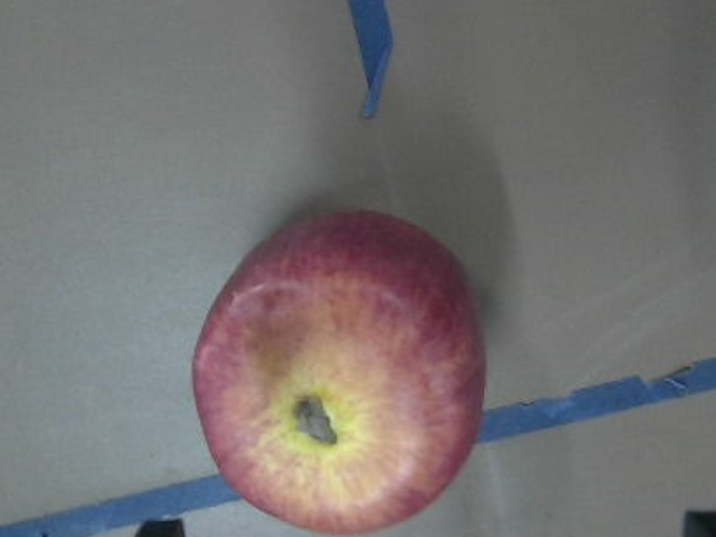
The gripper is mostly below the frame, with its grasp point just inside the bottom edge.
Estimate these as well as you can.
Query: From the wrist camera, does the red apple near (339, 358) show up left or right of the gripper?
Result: left
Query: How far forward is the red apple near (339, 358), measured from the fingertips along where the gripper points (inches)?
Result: 1.1 in
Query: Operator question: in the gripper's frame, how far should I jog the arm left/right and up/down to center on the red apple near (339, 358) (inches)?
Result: 0.7 in left and 1.1 in up
